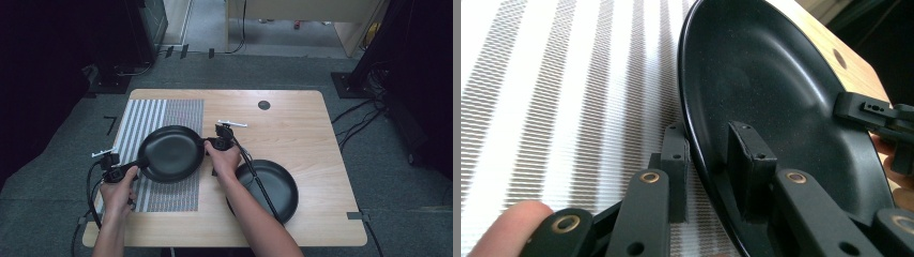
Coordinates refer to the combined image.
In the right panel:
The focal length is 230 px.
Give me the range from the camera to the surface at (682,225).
5.0 inches.
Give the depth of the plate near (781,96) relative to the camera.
7.9 inches.
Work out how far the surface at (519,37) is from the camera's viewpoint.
4.5 inches.
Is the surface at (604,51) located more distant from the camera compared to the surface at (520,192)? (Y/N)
Y.
